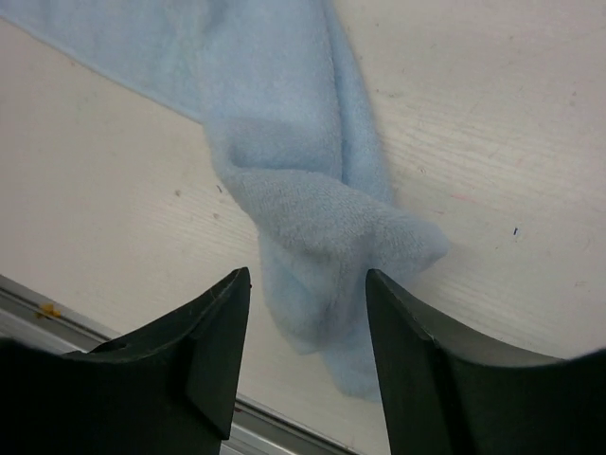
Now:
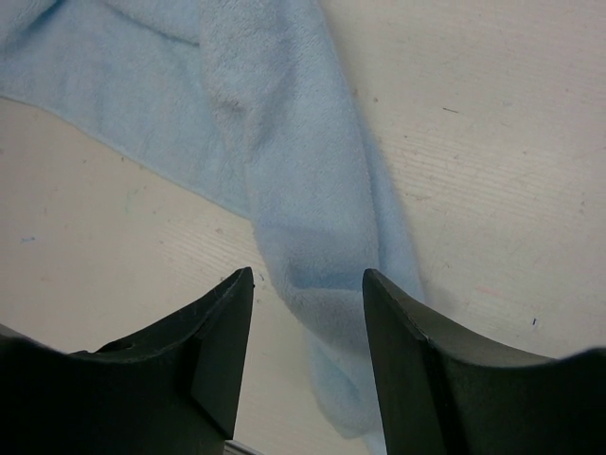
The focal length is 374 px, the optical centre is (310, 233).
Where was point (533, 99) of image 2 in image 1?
out of view
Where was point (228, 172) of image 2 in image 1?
[183, 73]
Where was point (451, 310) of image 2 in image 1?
[423, 220]
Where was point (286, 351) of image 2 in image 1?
hidden
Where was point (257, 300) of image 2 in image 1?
[213, 215]
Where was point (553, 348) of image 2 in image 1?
[535, 259]
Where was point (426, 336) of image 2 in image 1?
on the gripper
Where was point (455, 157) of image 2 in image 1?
[432, 46]
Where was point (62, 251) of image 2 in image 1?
[10, 168]
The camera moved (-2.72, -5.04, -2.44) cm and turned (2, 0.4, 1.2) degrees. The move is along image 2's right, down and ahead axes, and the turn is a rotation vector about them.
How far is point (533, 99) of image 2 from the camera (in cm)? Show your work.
In image 1: out of view, so can't triangulate
Estimated depth ≈ 22.2 cm
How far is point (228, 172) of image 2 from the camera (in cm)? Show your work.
In image 1: (183, 73)
Lens distortion: small
Without the rotation = (183, 73) rotated by (-2, -0.4, -1.2) degrees = (179, 91)
Shift in y = 91 - 172 = -81 px
Pixels from centre = 91 - 233 = -142 px
Depth = (focal length × move down - pixels from centre × move ahead) / shift = (374 × (-5.04) - (-142) × (-2.44)) / (-81) = (-1884.96 - 346.48) / (-81) = -2231.44 / (-81) = 27.5 cm
